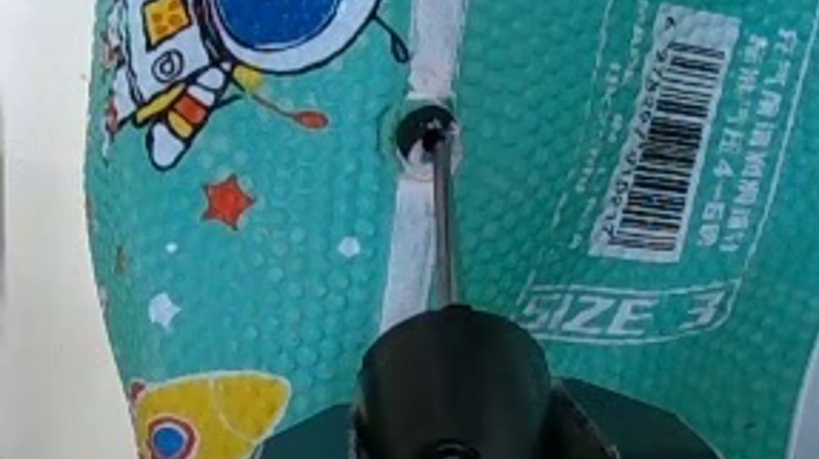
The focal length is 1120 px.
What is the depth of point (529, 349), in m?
0.10
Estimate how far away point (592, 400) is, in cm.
9.3
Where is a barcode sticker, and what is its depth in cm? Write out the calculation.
Position in the image: (646, 209)
Edges: (633, 261), (695, 9)
Size in the image = sqrt((695 - 633)**2 + (261 - 9)**2) = 260 px
Physical size ~ 2.9 cm
Distance = focal length * physical size / size in the image = 1120 * 2.9 / 260 = 12.5 cm
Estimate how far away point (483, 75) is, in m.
0.12
